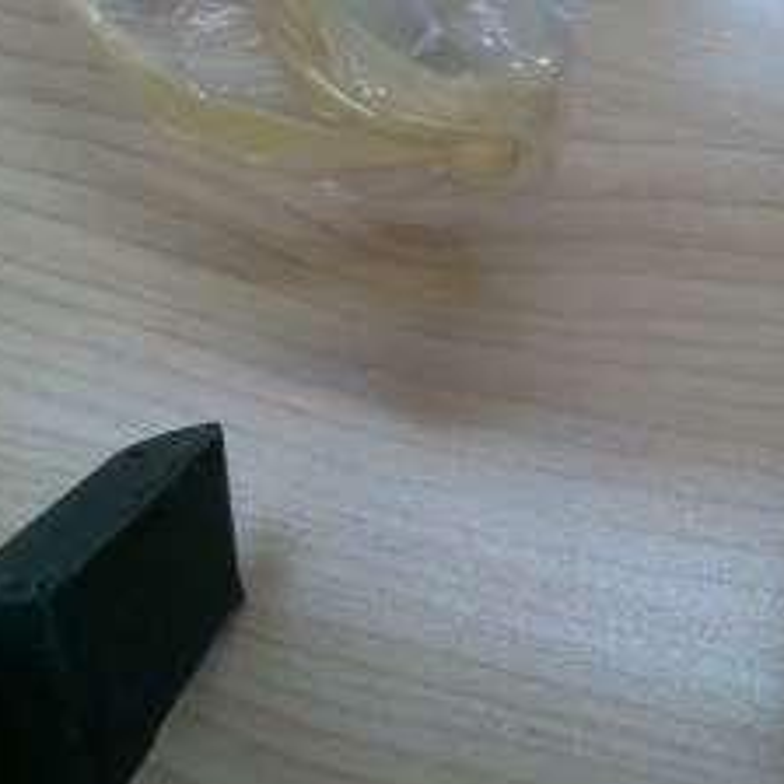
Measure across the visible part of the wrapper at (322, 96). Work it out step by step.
Physical size ≈ 7.8 cm
Opposite edges: (138, 96), (565, 96)
Apparent size = 565 - 138 = 427 px
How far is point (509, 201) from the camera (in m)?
0.132
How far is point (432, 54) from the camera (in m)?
0.130
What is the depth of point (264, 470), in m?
0.109
